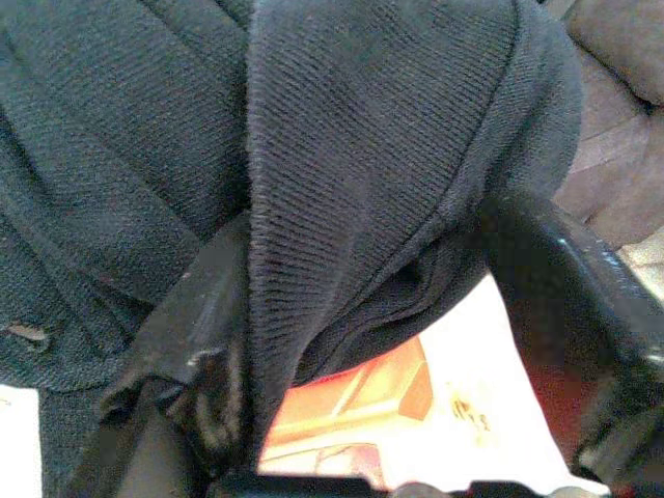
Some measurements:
Of the spot at pixel (538,185) and the garment at (363,156), the one in front from the camera's view is the garment at (363,156).
The z-distance from the camera to the spot at pixel (324,312) is 8.3 cm.
The spot at pixel (10,240) sits 8.9 cm from the camera.
In camera coordinates, the spot at pixel (254,398) has a depth of 6.7 cm.
The camera sees the spot at pixel (112,406) at a depth of 5.7 cm.
